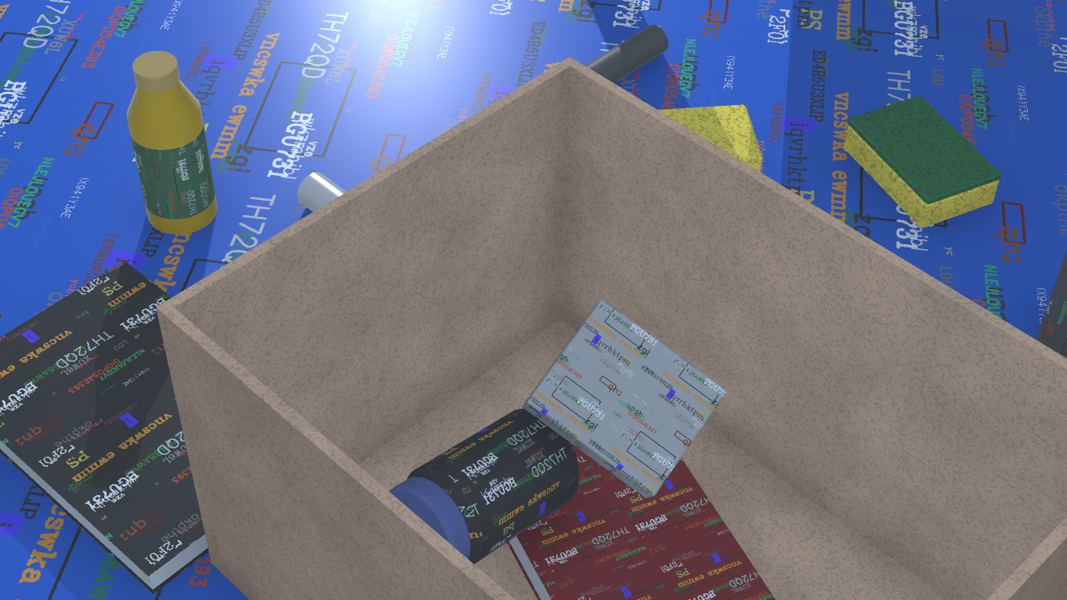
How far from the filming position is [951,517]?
91.3cm

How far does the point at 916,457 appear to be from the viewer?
0.908 m

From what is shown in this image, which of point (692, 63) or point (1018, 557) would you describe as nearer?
point (1018, 557)

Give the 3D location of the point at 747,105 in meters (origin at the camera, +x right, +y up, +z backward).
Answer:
(0.170, 0.155, -1.283)

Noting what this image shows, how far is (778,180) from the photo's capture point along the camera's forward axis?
1220mm

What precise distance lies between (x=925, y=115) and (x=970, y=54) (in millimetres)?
138

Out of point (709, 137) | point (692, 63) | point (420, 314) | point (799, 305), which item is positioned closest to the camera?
point (799, 305)

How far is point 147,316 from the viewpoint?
1083 millimetres

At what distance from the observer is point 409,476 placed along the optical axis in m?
0.908

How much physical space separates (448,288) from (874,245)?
0.270 metres

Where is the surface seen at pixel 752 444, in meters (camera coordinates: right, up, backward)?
(0.138, -0.092, -1.019)

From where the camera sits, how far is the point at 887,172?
3.935 ft

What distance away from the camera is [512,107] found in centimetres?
93.4

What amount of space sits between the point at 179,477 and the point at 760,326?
0.365 metres

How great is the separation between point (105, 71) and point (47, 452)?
414 mm

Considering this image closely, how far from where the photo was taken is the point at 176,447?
1004 mm

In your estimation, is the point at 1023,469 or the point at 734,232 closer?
the point at 1023,469
